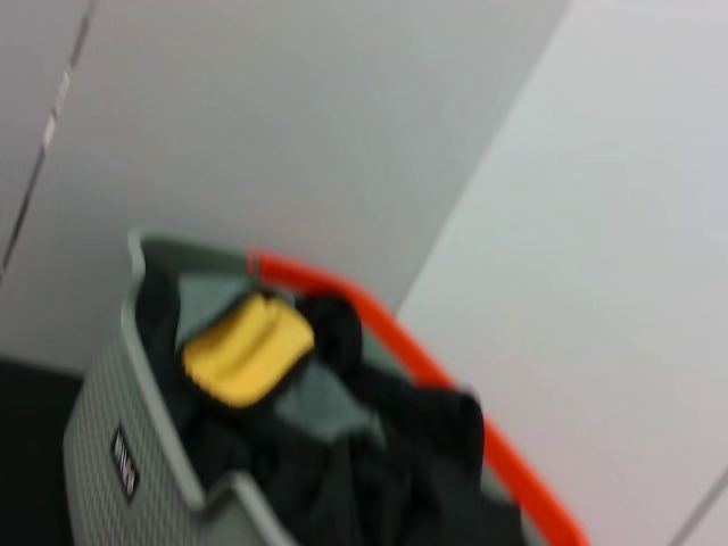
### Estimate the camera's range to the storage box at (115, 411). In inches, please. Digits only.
19.4

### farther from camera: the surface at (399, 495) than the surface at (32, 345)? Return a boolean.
False

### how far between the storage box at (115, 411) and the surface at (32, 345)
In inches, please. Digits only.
9.5

